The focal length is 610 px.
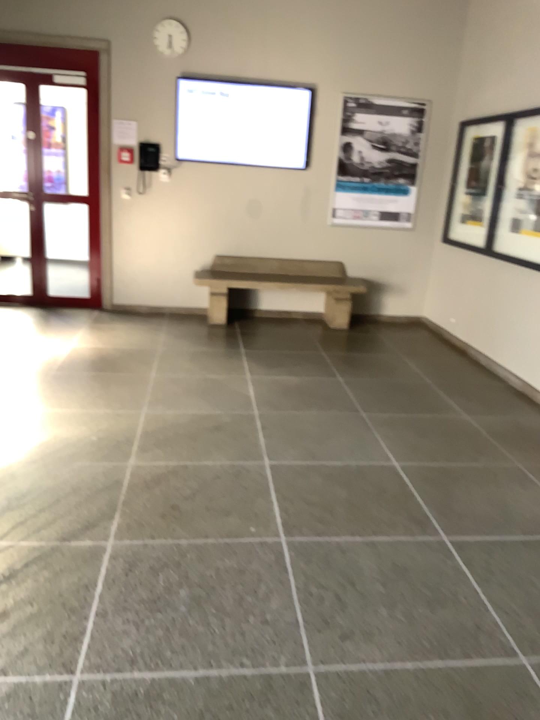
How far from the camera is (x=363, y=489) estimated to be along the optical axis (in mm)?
2928

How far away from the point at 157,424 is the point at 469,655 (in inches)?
82.9

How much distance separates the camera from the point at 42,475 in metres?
2.86

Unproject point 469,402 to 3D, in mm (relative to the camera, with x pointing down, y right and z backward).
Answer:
(310, 1388, -4234)

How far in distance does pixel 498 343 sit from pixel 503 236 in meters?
0.85

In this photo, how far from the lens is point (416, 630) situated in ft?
6.66

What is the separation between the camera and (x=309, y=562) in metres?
2.34

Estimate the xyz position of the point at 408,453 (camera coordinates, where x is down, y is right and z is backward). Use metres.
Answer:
(0.53, 0.76, -3.36)

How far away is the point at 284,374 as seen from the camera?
452 cm

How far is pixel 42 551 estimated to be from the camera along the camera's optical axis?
91.2 inches

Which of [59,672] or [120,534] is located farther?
[120,534]

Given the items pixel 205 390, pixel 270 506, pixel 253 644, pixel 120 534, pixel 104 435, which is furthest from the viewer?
pixel 205 390

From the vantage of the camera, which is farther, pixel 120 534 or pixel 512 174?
pixel 512 174

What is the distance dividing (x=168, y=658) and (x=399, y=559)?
993mm

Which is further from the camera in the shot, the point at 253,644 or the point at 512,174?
the point at 512,174

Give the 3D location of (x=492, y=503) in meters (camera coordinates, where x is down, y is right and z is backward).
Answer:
(0.69, 1.05, -2.88)

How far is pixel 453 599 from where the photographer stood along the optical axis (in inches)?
86.2

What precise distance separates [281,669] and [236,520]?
0.83m

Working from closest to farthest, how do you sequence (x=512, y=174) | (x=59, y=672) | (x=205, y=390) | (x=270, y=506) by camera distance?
1. (x=59, y=672)
2. (x=270, y=506)
3. (x=205, y=390)
4. (x=512, y=174)

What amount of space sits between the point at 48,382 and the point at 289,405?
5.26ft

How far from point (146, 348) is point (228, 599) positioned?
306 centimetres

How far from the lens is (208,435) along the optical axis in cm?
340

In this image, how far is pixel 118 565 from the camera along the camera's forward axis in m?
2.26
